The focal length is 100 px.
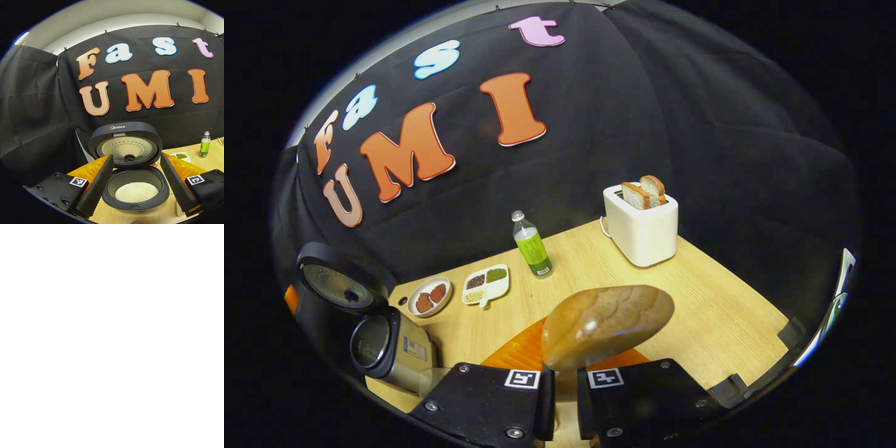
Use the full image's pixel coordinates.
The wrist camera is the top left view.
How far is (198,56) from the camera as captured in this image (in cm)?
44.2

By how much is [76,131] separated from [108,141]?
3.073 ft

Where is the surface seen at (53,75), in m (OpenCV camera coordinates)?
(-0.690, -0.448, 0.921)

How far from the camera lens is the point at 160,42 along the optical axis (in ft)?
1.85

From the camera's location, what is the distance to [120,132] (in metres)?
0.23

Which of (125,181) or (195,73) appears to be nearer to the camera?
(125,181)

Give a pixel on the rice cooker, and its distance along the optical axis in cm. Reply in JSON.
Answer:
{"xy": [133, 174], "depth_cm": 32.3}

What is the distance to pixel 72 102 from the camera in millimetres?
1029

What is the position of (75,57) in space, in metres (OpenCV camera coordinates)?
(-0.461, -0.693, 0.928)

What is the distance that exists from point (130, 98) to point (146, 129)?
0.55m

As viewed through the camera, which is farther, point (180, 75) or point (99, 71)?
point (99, 71)

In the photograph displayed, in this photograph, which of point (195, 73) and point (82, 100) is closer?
point (195, 73)

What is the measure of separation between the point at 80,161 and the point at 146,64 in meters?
1.31

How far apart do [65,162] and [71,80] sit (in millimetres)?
966

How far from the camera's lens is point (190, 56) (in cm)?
47.6

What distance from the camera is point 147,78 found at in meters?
0.66

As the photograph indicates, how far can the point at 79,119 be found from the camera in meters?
1.06

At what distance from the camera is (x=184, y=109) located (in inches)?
22.83
